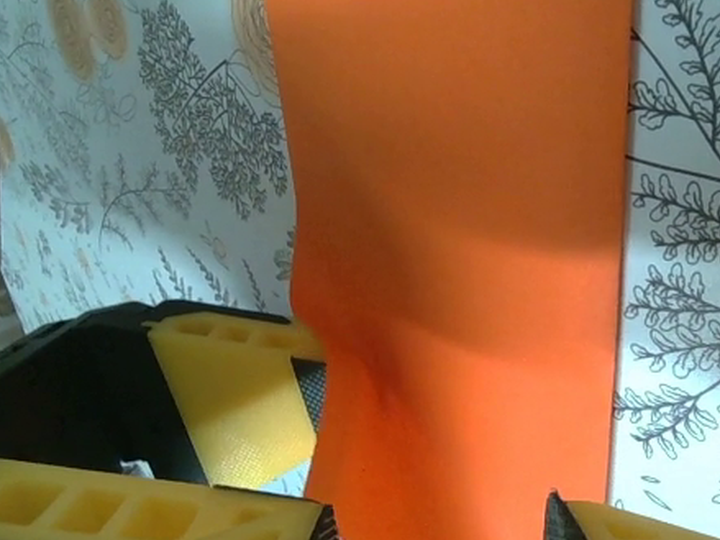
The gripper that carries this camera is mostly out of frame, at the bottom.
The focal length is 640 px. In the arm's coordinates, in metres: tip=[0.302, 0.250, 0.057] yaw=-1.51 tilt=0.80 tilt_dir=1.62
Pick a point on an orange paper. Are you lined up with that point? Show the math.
Orange paper: pixel (451, 25)
Going straight down, the gripper lands at: (610, 401)
Error right in the image ≈ -0.039 m
Error up in the image ≈ 0.066 m
Image right, in the arm's axes = (cos(yaw), sin(yaw)) = (cos(-1.51), sin(-1.51)) = (0.061, -0.998)
Image up, in the arm's axes = (-sin(yaw), cos(yaw)) = (0.998, 0.061)
Move = error right × image right + error up × image up = -0.039 × (0.061, -0.998) + 0.066 × (0.998, 0.061) = (0.063, 0.043) m
Target = tip + move = (0.302, 0.250) + (0.063, 0.043) = (0.365, 0.293) m
Length of the move = √(0.063² + 0.043²) = 0.076 m
Lined up (within 0.02 m)? 0.076 ≥ 0.02, so no
